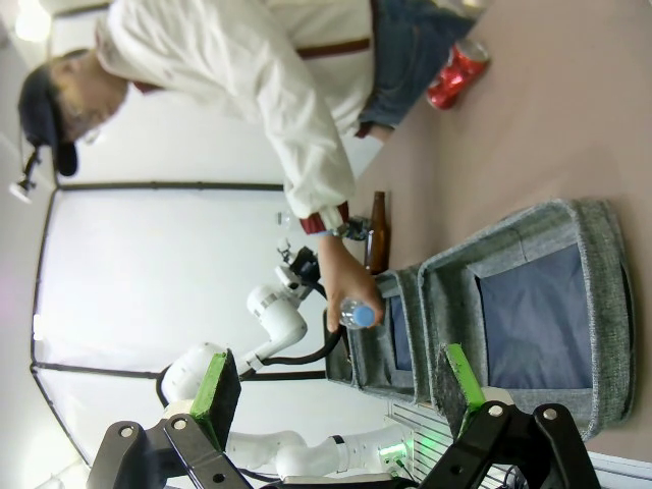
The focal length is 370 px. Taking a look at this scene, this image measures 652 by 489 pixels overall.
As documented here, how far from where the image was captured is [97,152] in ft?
4.920

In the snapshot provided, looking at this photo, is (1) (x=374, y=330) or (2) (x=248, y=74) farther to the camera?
(1) (x=374, y=330)

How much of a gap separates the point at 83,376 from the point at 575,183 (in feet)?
6.019

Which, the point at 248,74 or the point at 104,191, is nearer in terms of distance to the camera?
the point at 248,74

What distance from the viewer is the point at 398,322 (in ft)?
2.548

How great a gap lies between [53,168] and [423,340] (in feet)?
6.877

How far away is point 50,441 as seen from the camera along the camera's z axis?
55.65 inches

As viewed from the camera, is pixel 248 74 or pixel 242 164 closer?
pixel 248 74

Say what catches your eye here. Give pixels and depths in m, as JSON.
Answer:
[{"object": "table", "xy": [571, 132], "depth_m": 0.331}, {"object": "basket", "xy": [601, 305], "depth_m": 0.244}]

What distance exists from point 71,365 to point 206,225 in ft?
3.072

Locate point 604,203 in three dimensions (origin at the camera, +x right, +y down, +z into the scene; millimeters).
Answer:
(273, -48, 289)

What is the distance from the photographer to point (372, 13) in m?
0.590

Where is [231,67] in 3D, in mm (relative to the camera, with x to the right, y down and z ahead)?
(-154, -299, 535)

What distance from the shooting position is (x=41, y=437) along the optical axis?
1376 millimetres

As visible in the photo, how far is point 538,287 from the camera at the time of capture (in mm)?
384

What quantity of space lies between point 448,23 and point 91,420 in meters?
2.012

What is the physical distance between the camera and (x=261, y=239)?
1.676 m

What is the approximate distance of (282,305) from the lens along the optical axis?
96.3cm
